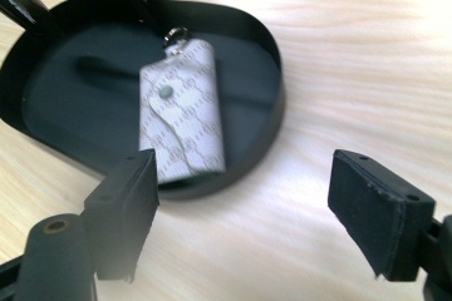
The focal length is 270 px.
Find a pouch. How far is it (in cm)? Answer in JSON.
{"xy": [182, 113], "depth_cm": 18.7}
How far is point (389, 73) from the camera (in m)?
0.179
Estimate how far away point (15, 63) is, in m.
0.290
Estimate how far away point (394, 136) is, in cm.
16.4
